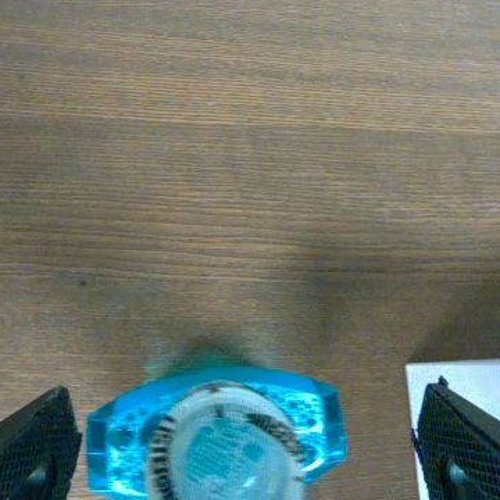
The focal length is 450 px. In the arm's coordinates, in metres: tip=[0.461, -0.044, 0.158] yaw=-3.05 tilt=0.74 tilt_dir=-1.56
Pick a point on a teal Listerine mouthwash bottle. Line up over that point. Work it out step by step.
Teal Listerine mouthwash bottle: pixel (227, 432)
Going straight down, the gripper lands at: (246, 410)
Error right in the image ≈ -0.004 m
Error up in the image ≈ -0.004 m
Image right, in the arm's axes = (cos(yaw), sin(yaw)) = (cos(-3.05), sin(-3.05)) = (-0.996, -0.091)
Image up, in the arm's axes = (-sin(yaw), cos(yaw)) = (0.091, -0.996)
Move = error right × image right + error up × image up = -0.004 × (-0.996, -0.091) + (-0.004) × (0.091, -0.996) = (0.004, 0.004) m
Goal = tip + move = (0.461, -0.044) + (0.004, 0.004) = (0.465, -0.040) m
Length of the move = √(0.004² + 0.004²) = 0.006 m
Lined up before moving (within 0.02 m)? 0.006 < 0.02, so yes
